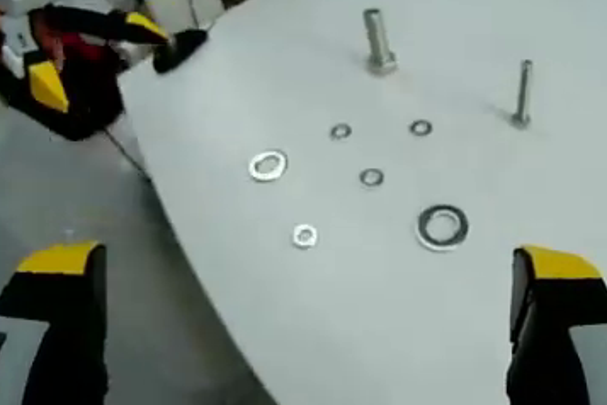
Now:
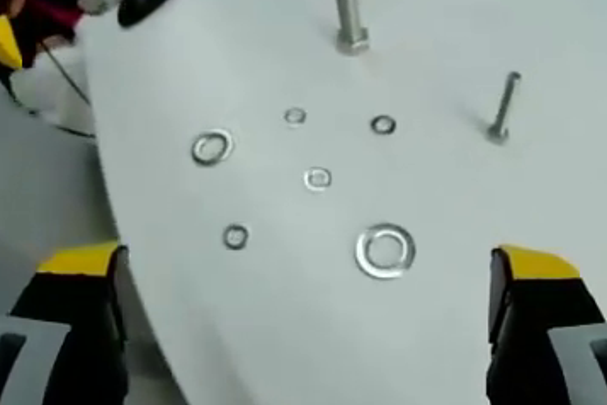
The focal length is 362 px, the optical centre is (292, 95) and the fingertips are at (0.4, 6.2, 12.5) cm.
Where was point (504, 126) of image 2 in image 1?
[525, 113]
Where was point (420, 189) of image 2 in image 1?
[462, 174]
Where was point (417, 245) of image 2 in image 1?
[468, 221]
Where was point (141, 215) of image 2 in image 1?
[208, 232]
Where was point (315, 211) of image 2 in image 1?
[372, 205]
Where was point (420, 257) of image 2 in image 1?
[473, 229]
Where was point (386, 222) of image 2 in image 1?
[439, 204]
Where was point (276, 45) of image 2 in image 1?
[312, 75]
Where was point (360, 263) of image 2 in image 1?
[421, 241]
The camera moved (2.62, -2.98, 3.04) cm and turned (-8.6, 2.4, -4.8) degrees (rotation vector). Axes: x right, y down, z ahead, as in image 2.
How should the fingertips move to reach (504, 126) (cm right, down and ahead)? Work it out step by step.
Match in image 1: (525, 113)
Lens distortion: significant, but it mostly cancels in the depth
Corrected for the turn = (525, 113) rotated by (8.6, -2.4, 4.8) degrees = (504, 77)
Shift in y = 77 - 126 = -49 px
Pixels from centre = 77 - 95 = -18 px
Depth = (focal length · move down - pixels from centre · move ahead) / shift = (362 · (-2.98) - (-18) · 3.04) / (-49) = (-1078.76 - (-54.72)) / (-49) = -1024.04 / (-49) = 20.9 cm
Right of the camera ≈ 13.9 cm
Down from the camera ≈ 2.0 cm
From the fingertips = (right, down, depth) - fingertips = (13.9, 2.0, 20.9) - (0.4, 6.2, 12.5) = (13.5, -4.2, 8.4) cm
Between the fingers? no
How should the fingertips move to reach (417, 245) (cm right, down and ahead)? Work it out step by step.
Match in image 1: (468, 221)
Lens distortion: significant, but it mostly cancels in the depth
Corrected for the turn = (468, 221) rotated by (8.6, -2.4, 4.8) degrees = (435, 174)
Shift in y = 174 - 245 = -71 px
Pixels from centre = 174 - 95 = 79 px
Depth = (focal length · move down - pixels from centre · move ahead) / shift = (362 · (-2.98) - 79 · 3.04) / (-71) = (-1078.76 - 240.16) / (-71) = -1318.92 / (-71) = 18.6 cm
Right of the camera ≈ 7.2 cm
Down from the camera ≈ 8.6 cm
From the fingertips = (right, down, depth) - fingertips = (7.2, 8.6, 18.6) - (0.4, 6.2, 12.5) = (6.8, 2.4, 6.1) cm
Between the fingers? no
